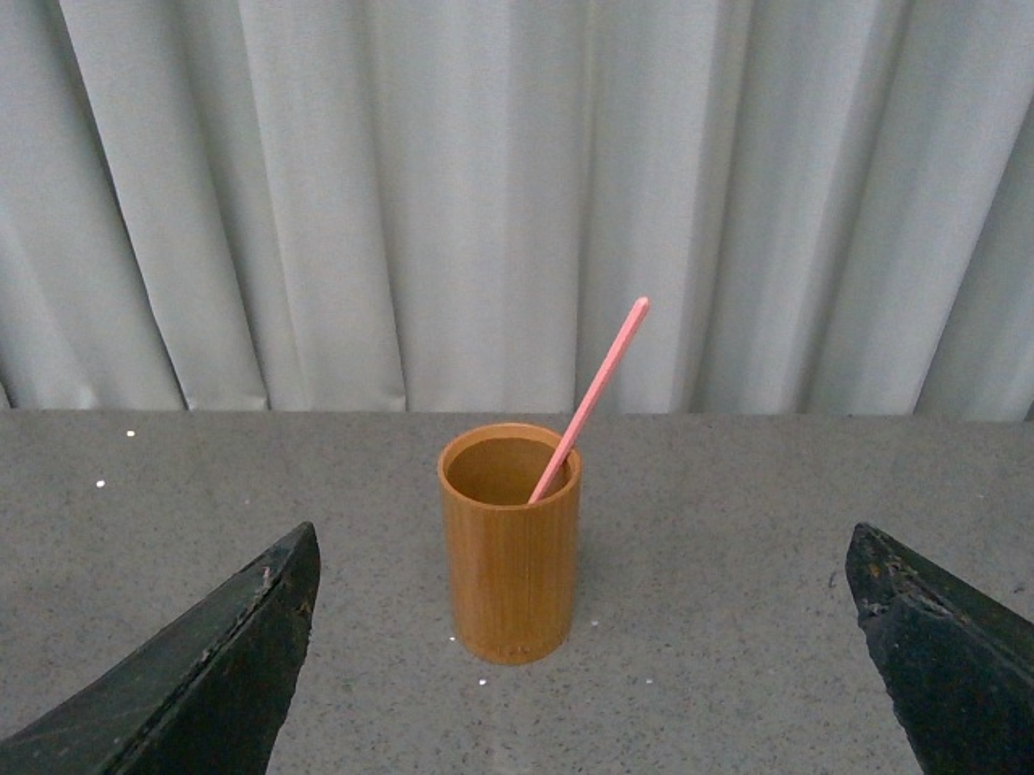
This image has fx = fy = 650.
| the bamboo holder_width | 7 cm. |
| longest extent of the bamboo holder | 15 cm. |
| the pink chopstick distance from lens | 37 cm. |
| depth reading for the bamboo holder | 36 cm. |
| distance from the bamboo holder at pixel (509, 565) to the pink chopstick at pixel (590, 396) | 11 cm. |
